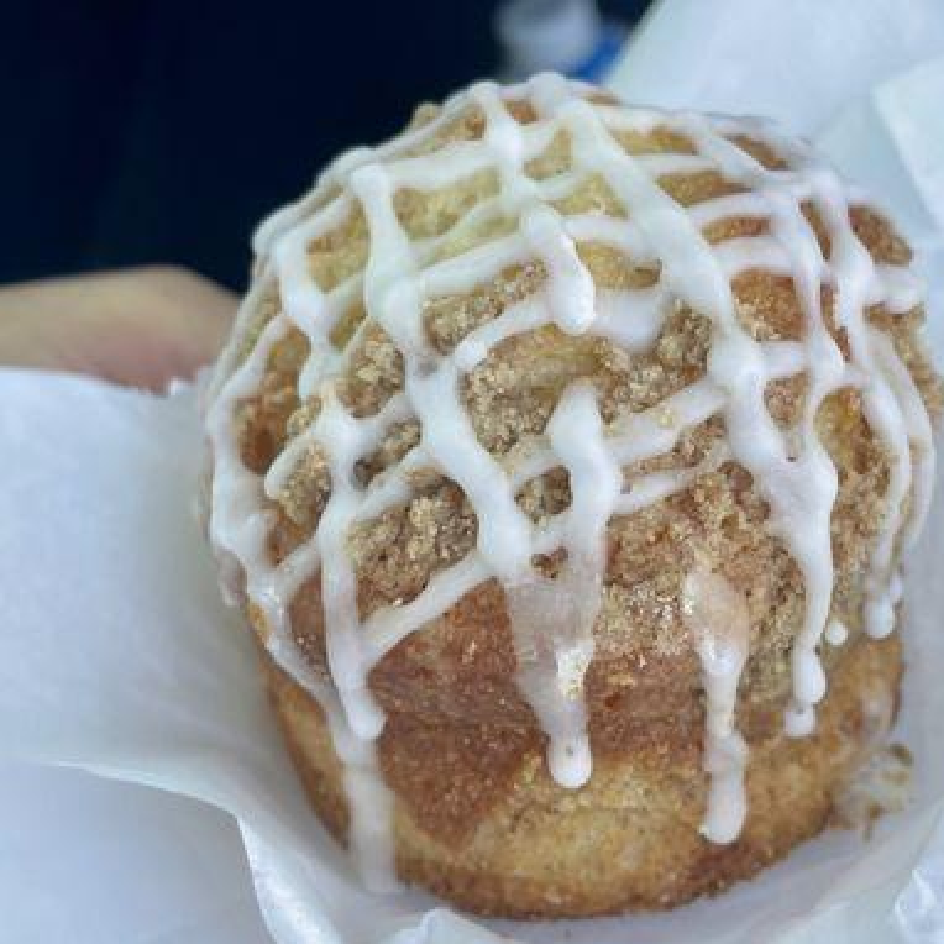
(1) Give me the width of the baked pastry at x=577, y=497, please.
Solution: 9 cm
